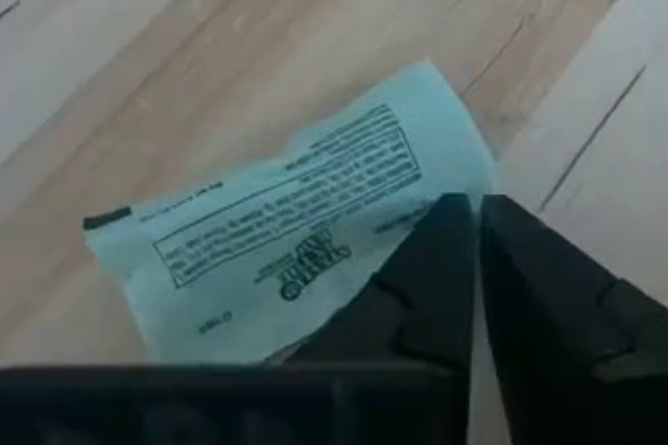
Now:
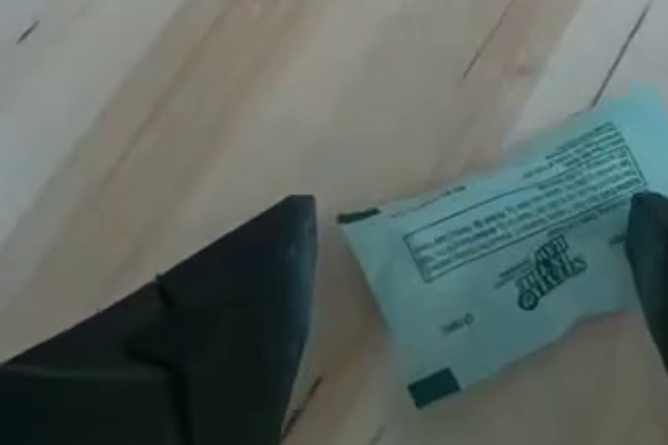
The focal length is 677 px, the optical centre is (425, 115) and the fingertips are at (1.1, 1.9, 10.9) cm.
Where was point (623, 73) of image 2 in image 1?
[607, 135]
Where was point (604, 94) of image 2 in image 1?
[586, 154]
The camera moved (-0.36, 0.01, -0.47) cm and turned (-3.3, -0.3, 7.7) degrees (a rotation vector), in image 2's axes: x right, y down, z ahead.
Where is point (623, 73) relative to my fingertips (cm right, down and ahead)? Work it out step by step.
In image 1: (607, 135)
Lens distortion: small
With the camera's turn undone = (607, 135) rotated by (3.3, 0.3, -7.7) degrees = (609, 71)
Shift in x = 609 - 623 = -14 px
Pixels from centre = 609 - 425 = 184 px
Depth = (focal length × move right - pixels from centre × move ahead) / shift = (677 × (-0.36) - 184 × (-0.47)) / (-14) = (-243.72 - (-86.48)) / (-14) = -157.24 / (-14) = 11.2 cm
Right of the camera = (x - centre x) × depth / focal length = (623 - 425) × 11.2 / 677 = 3.3 cm
Down from the camera = (y - centre y) × depth / focal length = (73 - 115) × 11.2 / 677 = -0.7 cm
From the fingertips = (right, down, depth) - fingertips = (3.3, -0.7, 11.2) - (1.1, 1.9, 10.9) = (2.2, -2.6, 0.3) cm
Would closing now pinch that exact spot? no
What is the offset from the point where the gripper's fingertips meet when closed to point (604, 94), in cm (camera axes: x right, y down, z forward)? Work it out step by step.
In image 1: (586, 154)
Lens distortion: small
With the camera's turn undone = (586, 154) rotated by (3.3, 0.3, -7.7) degrees = (591, 93)
Shift in x = 591 - 604 = -13 px
Pixels from centre = 591 - 425 = 166 px
Depth = (focal length × move right - pixels from centre × move ahead) / shift = (677 × (-0.36) - 166 × (-0.47)) / (-13) = (-243.72 - (-78.02)) / (-13) = -165.7 / (-13) = 12.7 cm
Right of the camera = (x - centre x) × depth / focal length = (604 - 425) × 12.7 / 677 = 3.4 cm
Down from the camera = (y - centre y) × depth / focal length = (94 - 115) × 12.7 / 677 = -0.4 cm
From the fingertips = (right, down, depth) - fingertips = (3.4, -0.4, 12.7) - (1.1, 1.9, 10.9) = (2.3, -2.3, 1.8) cm
Would closing now pinch that exact spot? no
